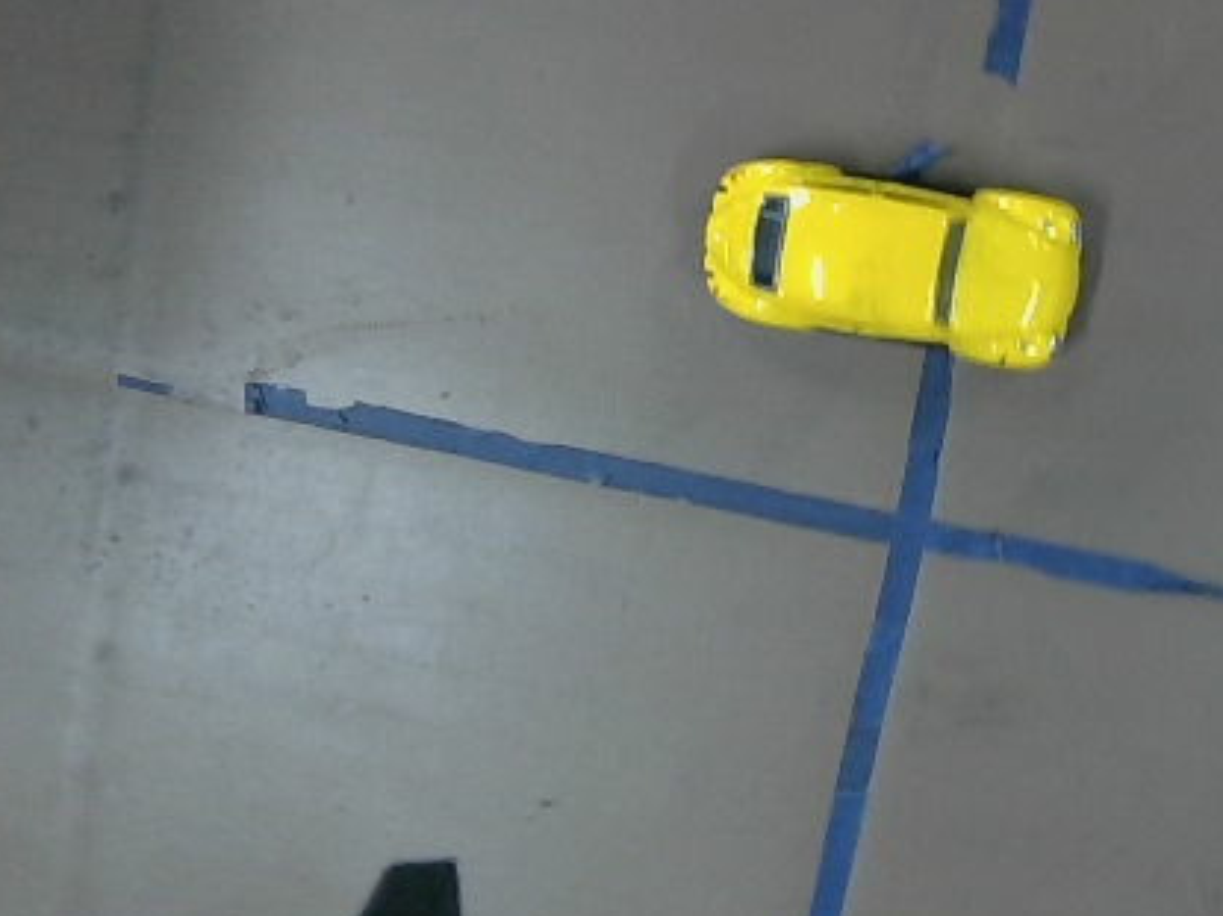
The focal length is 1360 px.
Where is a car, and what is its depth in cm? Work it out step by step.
Location: (811, 245)
Endpoints: (704, 235), (1078, 289)
Apparent size = sqrt((1078 - 704)^2 + (289 - 235)^2) = 378 px
True size: about 10.6 cm
Distance from the camera = focal length * true size / apparent size = 1360 * 10.6 / 378 = 38.1 cm
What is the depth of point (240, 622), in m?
0.435
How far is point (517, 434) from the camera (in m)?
0.420
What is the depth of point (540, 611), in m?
0.426
